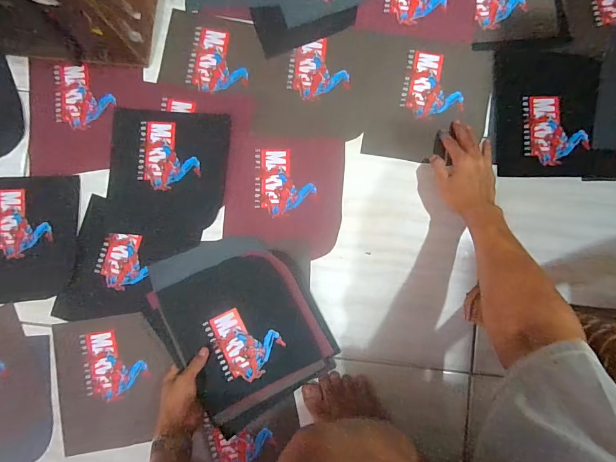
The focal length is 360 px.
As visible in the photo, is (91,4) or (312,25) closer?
(91,4)

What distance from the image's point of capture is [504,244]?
18.42 inches

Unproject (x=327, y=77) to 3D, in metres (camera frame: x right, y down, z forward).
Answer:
(0.034, -0.267, 0.632)

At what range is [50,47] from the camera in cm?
63.0

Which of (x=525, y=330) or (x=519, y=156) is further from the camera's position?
(x=519, y=156)

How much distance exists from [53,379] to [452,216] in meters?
0.744

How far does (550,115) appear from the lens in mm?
624

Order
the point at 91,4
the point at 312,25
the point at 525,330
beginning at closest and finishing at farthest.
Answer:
the point at 525,330
the point at 91,4
the point at 312,25

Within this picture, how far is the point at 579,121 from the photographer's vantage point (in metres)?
0.633

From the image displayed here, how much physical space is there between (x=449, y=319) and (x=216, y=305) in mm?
396

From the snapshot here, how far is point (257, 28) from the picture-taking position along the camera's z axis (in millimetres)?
644

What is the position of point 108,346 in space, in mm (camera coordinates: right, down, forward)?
(-347, 201, 626)

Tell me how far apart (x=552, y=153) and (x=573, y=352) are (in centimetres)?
46.0

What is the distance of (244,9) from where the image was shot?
64.7cm

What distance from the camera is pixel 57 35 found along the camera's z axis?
60.6 cm

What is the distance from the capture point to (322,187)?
2.042ft

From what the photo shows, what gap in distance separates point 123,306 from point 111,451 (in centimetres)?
27.2

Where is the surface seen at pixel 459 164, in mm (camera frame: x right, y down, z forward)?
(236, -103, 564)

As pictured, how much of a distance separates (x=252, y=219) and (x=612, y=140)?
2.066ft

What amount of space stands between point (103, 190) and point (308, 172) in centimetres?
36.5

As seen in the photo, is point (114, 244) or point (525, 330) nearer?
point (525, 330)

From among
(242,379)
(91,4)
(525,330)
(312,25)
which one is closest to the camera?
(525,330)

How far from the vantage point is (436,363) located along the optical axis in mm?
605
